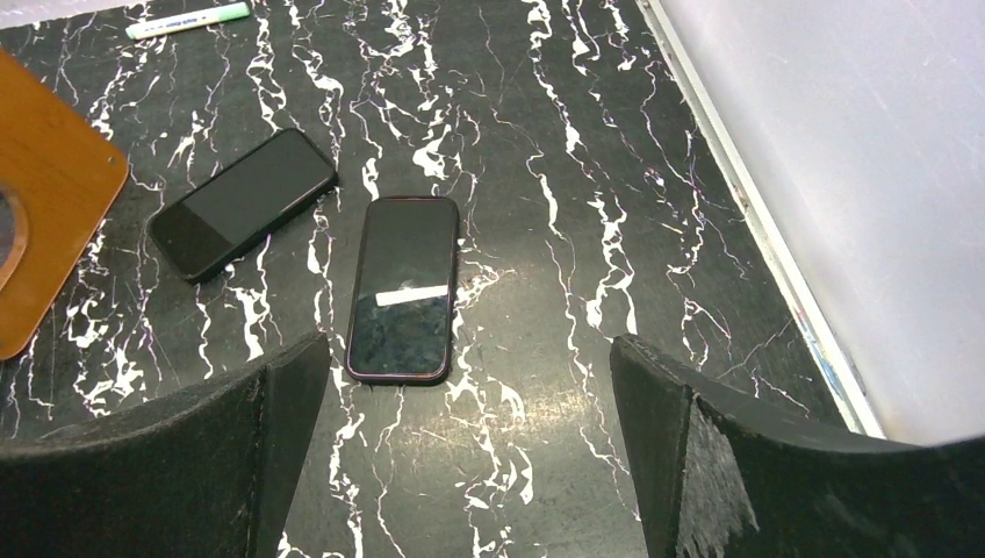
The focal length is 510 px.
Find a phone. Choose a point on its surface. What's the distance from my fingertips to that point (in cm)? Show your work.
Where the fingertips would meet: at (466, 344), depth ≈ 14.9 cm
Phone: at (207, 229), depth ≈ 40.8 cm
Ahead = object depth − fingertip depth = 40.8 − 14.9 = 25.9 cm
Right of the fingertips ≈ -22.5 cm
Down from the fingertips ≈ -6.2 cm
Straight-line distance = √(ahead² + right² + down²) = √(25.9² + (-22.5)² + (-6.2)²) = 34.9 cm
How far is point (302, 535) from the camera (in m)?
0.326
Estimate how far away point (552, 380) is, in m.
0.358
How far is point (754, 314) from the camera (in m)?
0.370
